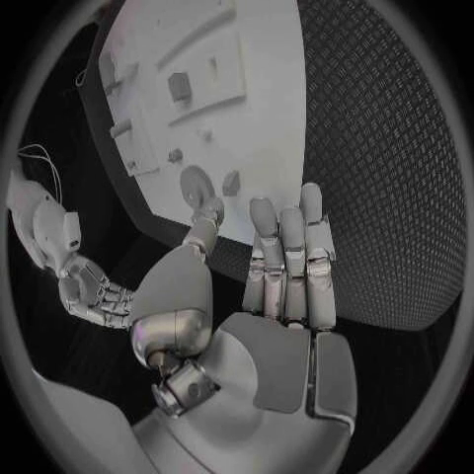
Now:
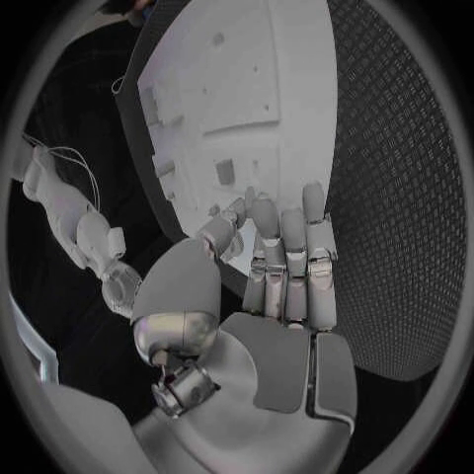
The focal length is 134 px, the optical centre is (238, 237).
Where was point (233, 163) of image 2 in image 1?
[188, 78]
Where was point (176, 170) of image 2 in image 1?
[133, 130]
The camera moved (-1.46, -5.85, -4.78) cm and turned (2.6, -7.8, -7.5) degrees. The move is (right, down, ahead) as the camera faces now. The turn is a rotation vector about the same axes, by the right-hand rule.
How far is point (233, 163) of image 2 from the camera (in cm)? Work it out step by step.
In image 1: (188, 78)
Lens distortion: too large to triangulate
Depth: about 15.1 cm
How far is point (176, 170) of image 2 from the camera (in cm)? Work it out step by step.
In image 1: (133, 130)
Lens distortion: too large to triangulate
Depth: about 23.0 cm
